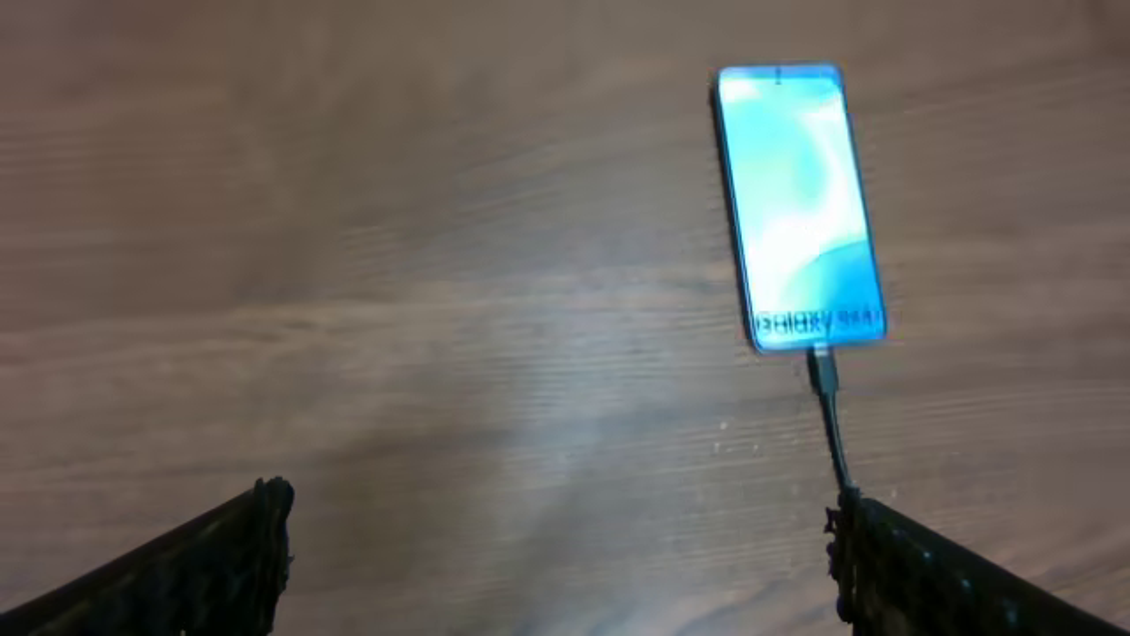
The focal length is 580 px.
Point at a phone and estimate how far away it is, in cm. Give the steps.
Position in the image: (795, 186)
Endpoints: (776, 65), (820, 344)
Span in pixels = sqrt((820 - 776)**2 + (344 - 65)**2) = 282 px
Physical span ~ 15.6 cm
Distance from the camera = focal length * physical span / span in pixels = 580 * 15.6 / 282 = 32.1 cm
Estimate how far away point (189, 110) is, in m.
0.288
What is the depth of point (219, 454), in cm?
26.2
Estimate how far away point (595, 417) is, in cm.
28.1
